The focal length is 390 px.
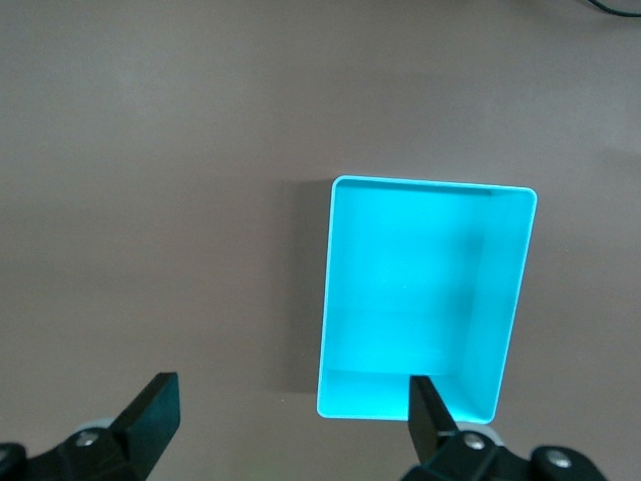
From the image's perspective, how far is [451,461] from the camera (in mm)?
96

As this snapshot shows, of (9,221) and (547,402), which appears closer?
(9,221)

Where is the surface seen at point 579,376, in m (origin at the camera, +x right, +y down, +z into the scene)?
(0.413, 0.216, 0.614)

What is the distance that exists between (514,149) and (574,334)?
0.306 meters

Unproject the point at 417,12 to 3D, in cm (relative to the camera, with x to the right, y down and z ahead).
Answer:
(12.5, -29.3, 50.0)

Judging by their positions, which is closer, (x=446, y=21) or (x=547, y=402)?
(x=446, y=21)

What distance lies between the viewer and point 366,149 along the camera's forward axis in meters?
0.538

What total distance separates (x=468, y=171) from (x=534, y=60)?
16.5 centimetres

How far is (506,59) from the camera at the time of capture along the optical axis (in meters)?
0.512

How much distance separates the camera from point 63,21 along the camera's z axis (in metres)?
0.502

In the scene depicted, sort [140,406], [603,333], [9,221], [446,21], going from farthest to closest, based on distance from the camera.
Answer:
[603,333], [9,221], [446,21], [140,406]

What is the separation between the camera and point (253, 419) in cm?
63.1

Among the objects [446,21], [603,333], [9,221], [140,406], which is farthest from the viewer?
[603,333]

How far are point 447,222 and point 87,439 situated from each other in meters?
0.523

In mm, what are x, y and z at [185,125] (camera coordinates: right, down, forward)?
(-182, -156, 530)

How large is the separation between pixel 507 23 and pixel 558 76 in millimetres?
98

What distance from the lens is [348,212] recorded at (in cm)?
55.7

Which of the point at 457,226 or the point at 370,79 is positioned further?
the point at 457,226

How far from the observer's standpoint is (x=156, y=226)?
56.0 cm

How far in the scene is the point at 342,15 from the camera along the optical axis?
0.501 m

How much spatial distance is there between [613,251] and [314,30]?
0.530 m

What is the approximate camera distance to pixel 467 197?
0.554m

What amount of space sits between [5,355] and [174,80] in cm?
49.6
